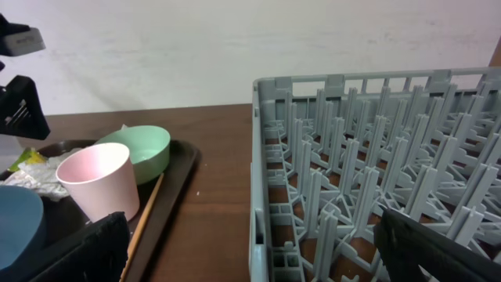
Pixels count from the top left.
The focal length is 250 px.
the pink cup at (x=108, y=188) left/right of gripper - Left
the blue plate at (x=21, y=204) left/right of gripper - Left
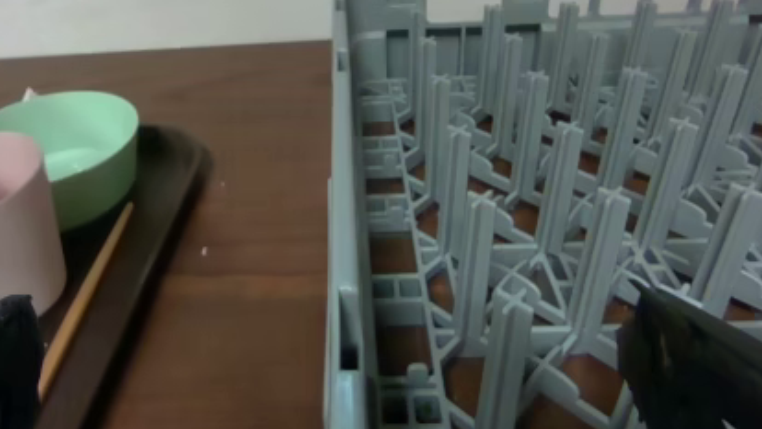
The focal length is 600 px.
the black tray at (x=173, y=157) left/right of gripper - Left
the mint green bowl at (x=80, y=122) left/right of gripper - Left
